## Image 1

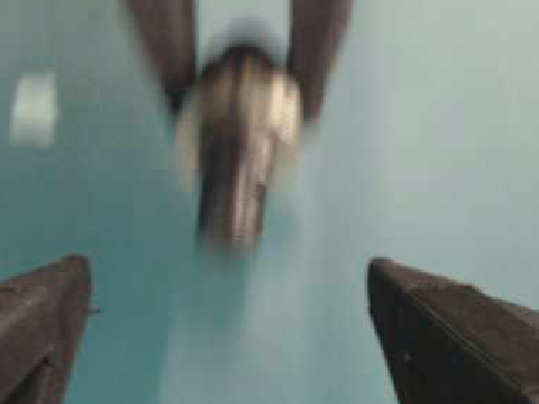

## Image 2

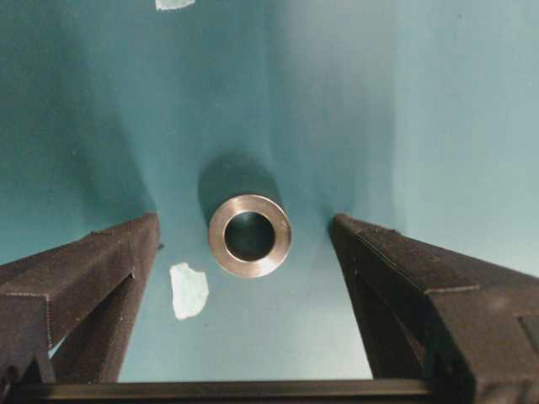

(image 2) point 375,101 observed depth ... 14.9 centimetres
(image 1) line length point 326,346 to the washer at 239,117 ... 10.0 centimetres
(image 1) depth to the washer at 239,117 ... 15.0 centimetres
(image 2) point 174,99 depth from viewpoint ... 14.7 centimetres
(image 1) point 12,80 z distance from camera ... 23.7 centimetres
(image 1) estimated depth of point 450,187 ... 26.1 centimetres
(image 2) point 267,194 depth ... 15.5 centimetres
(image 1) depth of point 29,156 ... 23.1 centimetres
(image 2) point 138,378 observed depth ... 16.6 centimetres
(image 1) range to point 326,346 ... 23.4 centimetres
